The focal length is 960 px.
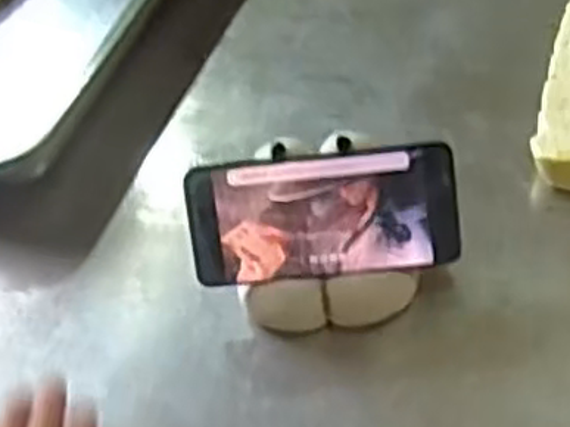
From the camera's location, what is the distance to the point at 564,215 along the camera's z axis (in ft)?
2.058

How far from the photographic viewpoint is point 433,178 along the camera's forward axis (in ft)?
1.892

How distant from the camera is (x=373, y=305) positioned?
59.7 cm

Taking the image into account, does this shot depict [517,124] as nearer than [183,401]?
No

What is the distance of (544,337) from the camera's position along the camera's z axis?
0.568 m

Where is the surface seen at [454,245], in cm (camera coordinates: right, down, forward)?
(10.4, 1.9, 58.4)

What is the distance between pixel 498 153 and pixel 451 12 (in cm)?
16.2

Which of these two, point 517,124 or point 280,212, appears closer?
point 280,212

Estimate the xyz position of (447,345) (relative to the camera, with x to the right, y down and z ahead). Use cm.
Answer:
(9.9, 8.1, 58.2)

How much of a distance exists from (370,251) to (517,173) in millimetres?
143

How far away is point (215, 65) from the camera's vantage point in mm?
812

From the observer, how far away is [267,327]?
1.988ft

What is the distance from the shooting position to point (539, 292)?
1.943ft

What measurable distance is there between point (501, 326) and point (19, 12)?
562 mm

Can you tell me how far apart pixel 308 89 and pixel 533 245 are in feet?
0.792

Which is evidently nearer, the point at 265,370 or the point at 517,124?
the point at 265,370

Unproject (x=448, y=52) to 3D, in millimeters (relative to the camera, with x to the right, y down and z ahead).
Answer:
(131, -129, 755)

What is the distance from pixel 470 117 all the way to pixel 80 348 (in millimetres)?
320

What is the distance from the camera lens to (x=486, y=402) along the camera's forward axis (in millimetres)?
546

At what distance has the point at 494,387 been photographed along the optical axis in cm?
55.2

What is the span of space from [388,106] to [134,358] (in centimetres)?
26.6
